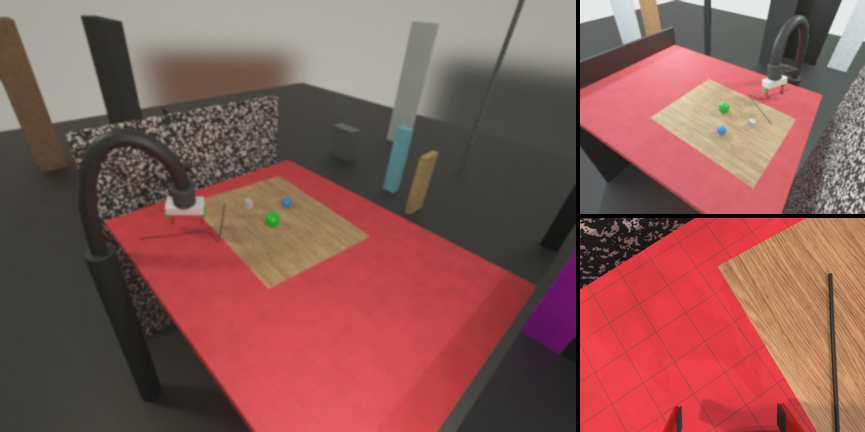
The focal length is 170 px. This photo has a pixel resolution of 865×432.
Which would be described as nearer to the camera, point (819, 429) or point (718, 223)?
point (819, 429)

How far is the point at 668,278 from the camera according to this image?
0.708 feet

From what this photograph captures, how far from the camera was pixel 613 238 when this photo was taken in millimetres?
303

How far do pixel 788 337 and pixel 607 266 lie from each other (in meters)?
0.37

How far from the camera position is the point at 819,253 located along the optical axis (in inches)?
8.41

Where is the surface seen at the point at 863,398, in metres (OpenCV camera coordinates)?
(0.156, 0.081, 0.180)

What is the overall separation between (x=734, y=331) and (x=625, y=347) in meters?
0.13

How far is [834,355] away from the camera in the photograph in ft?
0.61

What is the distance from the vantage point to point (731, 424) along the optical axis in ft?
0.59

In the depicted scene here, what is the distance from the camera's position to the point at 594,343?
0.668 ft

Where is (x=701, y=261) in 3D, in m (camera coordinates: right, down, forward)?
(-0.027, -0.081, 0.218)

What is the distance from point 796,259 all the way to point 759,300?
2.81 inches

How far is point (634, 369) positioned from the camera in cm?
19.6

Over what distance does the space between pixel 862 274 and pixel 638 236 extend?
37.0cm

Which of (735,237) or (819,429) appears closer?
(819,429)

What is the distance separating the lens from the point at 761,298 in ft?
0.68

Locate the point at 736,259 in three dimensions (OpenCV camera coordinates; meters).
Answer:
(0.017, -0.084, 0.217)

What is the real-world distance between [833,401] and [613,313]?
279 mm

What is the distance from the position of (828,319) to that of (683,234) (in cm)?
21.3

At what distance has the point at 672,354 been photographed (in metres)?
0.20
